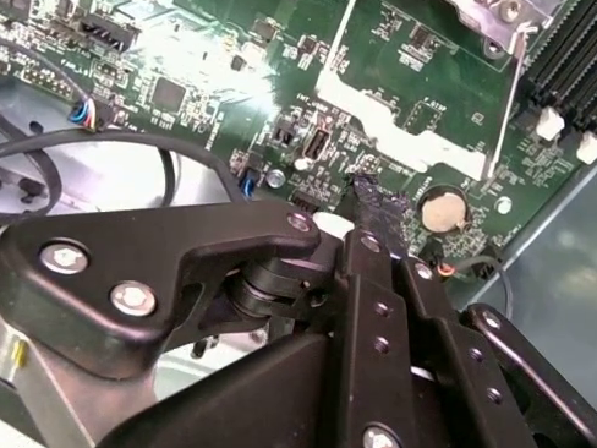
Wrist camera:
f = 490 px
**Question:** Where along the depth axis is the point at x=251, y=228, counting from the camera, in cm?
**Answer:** That's 10.5 centimetres.

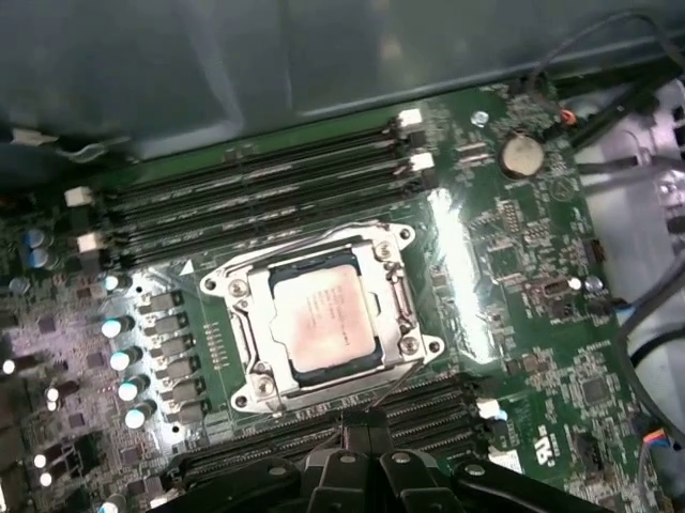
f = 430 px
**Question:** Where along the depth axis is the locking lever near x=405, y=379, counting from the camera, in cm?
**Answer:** That's 20.2 centimetres.

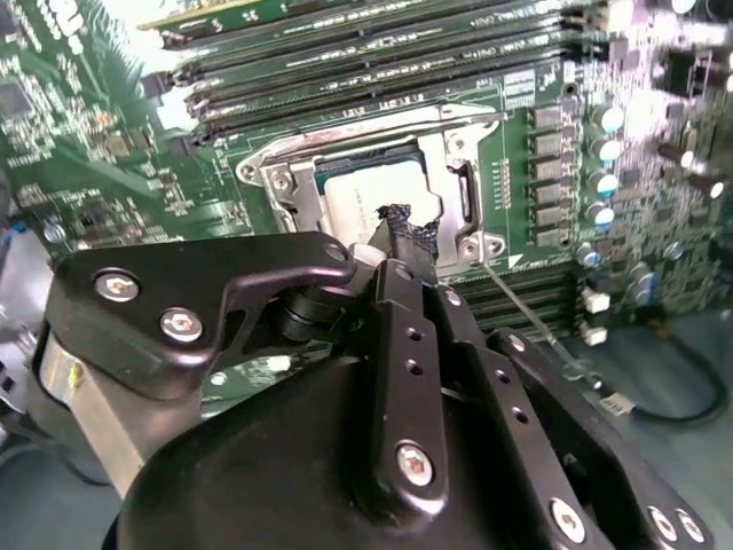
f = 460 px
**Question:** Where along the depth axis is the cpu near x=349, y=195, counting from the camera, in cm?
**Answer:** That's 17.8 centimetres.

